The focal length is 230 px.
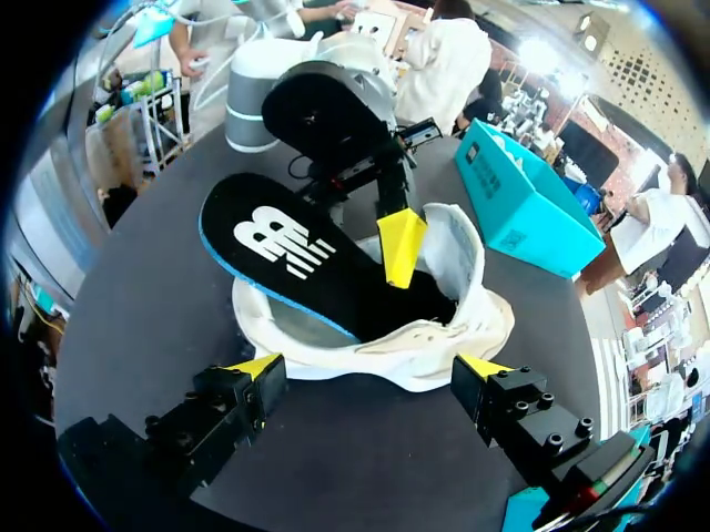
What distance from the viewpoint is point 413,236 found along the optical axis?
0.419 ft

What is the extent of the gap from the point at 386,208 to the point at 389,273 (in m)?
0.038

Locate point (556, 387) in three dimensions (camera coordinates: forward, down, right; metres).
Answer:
(0.255, 0.187, 0.301)

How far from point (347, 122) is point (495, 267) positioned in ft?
1.093

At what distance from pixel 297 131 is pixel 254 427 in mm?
171

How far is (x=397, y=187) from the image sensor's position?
0.443 feet

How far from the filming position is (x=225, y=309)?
21.0cm

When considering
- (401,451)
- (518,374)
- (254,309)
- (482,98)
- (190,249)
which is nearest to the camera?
(518,374)

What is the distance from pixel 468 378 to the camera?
0.295 ft

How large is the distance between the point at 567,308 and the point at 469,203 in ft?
1.061

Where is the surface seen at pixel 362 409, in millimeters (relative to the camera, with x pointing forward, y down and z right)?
(195, 130, -8)

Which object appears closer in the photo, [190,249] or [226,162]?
[190,249]

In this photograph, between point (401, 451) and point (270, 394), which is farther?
point (401, 451)

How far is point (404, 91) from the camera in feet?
3.099

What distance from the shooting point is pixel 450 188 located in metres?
0.468

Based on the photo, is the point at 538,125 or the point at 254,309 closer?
the point at 254,309

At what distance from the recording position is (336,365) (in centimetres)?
13.8

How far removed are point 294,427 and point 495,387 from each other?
0.591 feet

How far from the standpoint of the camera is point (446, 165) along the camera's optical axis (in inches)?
21.09

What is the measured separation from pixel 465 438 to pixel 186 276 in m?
0.367

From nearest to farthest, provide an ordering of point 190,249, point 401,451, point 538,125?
point 401,451, point 190,249, point 538,125

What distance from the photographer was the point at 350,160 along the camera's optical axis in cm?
16.0

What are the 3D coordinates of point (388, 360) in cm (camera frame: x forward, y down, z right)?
(14.2, 5.6, 1.2)
